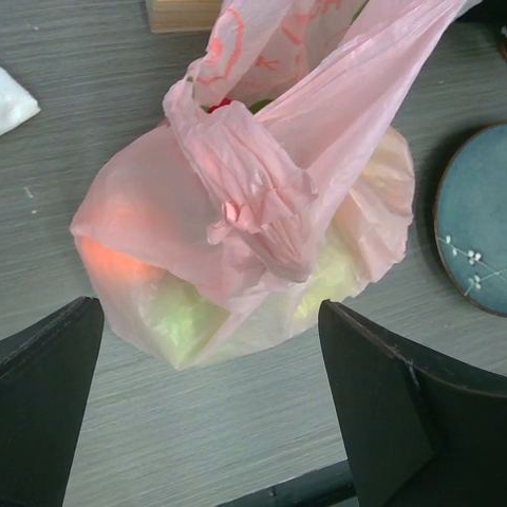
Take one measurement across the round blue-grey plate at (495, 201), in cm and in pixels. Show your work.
Actual size ≈ 20.0 cm
Edge pixels: (494, 125), (494, 313)
Size in the image = 313 − 125 = 188 px
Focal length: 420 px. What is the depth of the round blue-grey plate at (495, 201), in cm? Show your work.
Distance = focal length × actual size ÷ size in the image = 420 × 20.0 ÷ 188 = 44.7 cm
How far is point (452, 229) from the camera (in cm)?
43.9
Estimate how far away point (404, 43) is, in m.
0.190
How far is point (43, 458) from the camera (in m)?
0.098
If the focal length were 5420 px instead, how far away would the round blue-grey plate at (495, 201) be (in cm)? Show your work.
Distance = focal length × actual size ÷ size in the image = 5420 × 20.0 ÷ 188 = 576.6 cm
